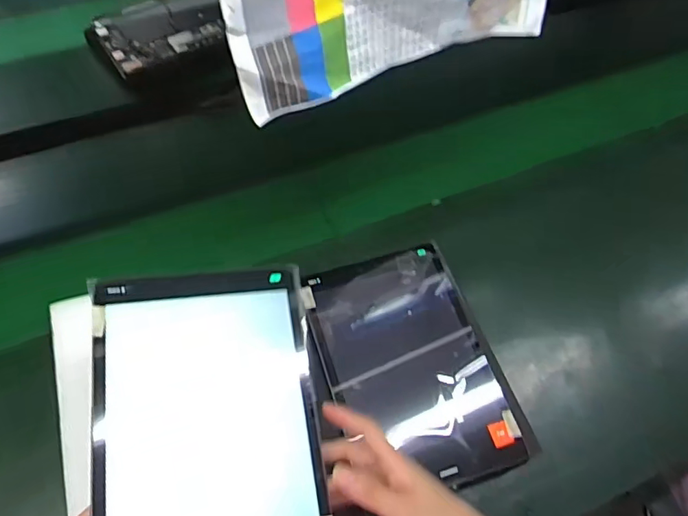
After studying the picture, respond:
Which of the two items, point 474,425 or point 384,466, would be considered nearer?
point 384,466

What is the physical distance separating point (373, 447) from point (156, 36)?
778 millimetres

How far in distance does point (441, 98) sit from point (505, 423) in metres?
0.599

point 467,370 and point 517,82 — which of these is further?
point 517,82

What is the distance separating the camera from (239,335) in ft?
1.425

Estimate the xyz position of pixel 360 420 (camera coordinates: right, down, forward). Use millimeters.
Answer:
(13, 127, 404)

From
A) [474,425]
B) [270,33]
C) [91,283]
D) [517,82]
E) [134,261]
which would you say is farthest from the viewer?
[517,82]

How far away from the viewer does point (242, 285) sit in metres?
0.452

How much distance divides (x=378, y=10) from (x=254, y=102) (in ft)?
0.422

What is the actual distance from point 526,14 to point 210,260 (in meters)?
0.485

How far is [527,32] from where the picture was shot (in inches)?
19.24

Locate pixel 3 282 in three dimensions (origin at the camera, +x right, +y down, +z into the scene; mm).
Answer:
(-443, 32, 674)

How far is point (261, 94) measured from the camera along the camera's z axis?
1.309 feet

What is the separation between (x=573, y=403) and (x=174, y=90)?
776mm

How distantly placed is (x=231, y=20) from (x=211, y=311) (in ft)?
0.742

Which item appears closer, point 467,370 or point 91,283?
point 91,283

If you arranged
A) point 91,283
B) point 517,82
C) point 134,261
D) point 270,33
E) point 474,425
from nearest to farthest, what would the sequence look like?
point 270,33
point 91,283
point 474,425
point 134,261
point 517,82

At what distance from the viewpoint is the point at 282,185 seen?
28.53 inches

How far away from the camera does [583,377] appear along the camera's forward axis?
1.828 ft

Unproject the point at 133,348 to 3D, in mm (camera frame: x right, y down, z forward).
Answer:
(-165, 71, 407)

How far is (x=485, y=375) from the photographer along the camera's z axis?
1.702 feet

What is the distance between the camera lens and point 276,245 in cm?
71.5

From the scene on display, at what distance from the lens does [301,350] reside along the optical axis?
1.425 feet
